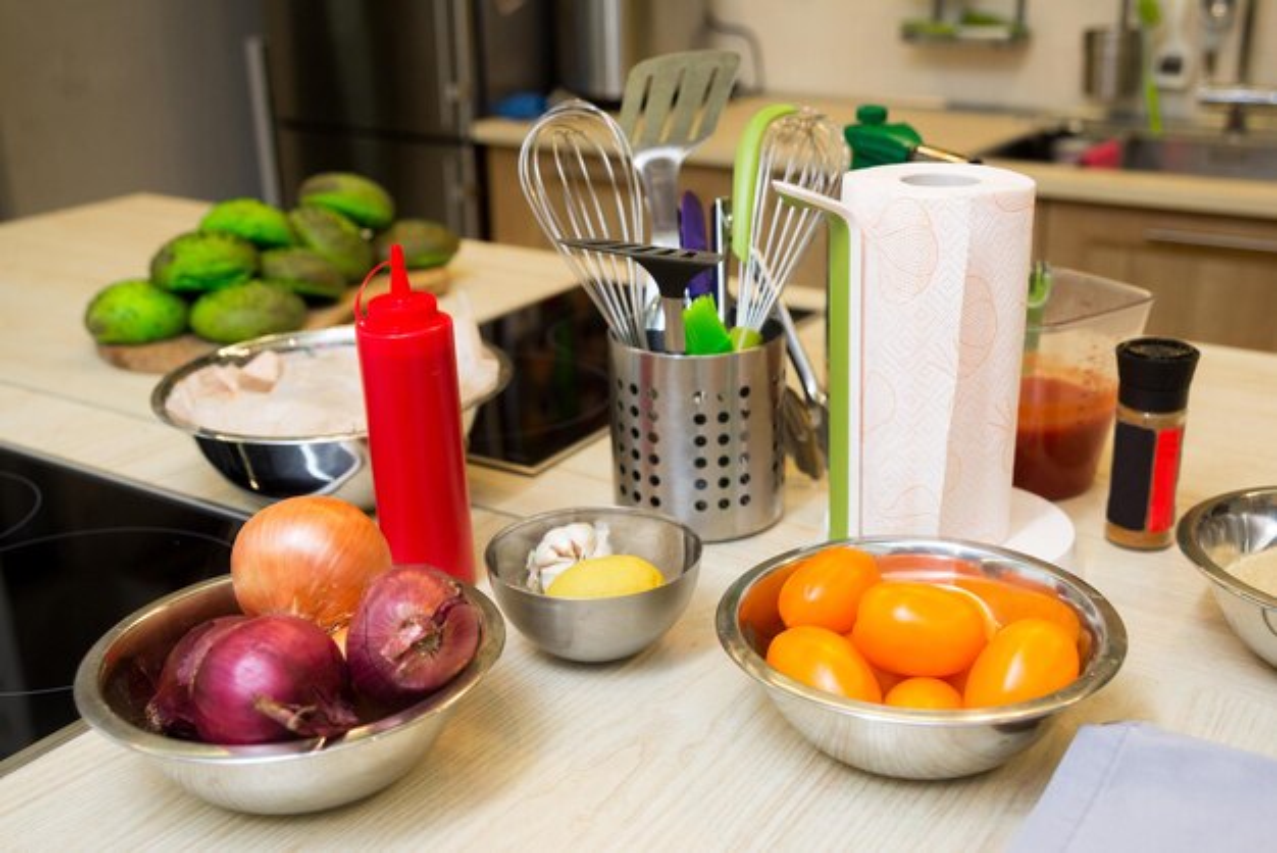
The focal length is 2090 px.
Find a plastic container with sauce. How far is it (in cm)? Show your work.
Position in the image: (1071, 380)
Edges: (1043, 496), (1098, 276)
Apparent span = √((1098 − 1043)² + (496 − 276)²) = 227 px
Actual span ≈ 14.5 cm
Depth = focal length × actual span / apparent span = 2090 × 14.5 / 227 = 133.5 cm
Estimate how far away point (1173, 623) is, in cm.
119.0
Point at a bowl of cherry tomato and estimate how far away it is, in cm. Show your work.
Position in the image: (921, 651)
Edges: (721, 639), (1120, 664)
Apparent span = √((1120 − 721)² + (664 − 639)²) = 400 px
Actual span ≈ 20.4 cm
Depth = focal length × actual span / apparent span = 2090 × 20.4 / 400 = 106.6 cm
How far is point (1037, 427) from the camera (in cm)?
132.3
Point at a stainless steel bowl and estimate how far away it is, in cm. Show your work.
Position in the image: (260, 766)
Edges: (76, 692), (431, 741)
Apparent span = √((431 − 76)² + (741 − 692)²) = 358 px
Actual span ≈ 17.5 cm
Depth = focal length × actual span / apparent span = 2090 × 17.5 / 358 = 102.2 cm
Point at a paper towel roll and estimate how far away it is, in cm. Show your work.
Position in the image: (927, 347)
Edges: (914, 531), (943, 164)
Apparent span = √((943 − 914)² + (531 − 164)²) = 368 px
Actual span ≈ 21.0 cm
Depth = focal length × actual span / apparent span = 2090 × 21.0 / 368 = 119.3 cm
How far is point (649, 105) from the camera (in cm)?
132.6
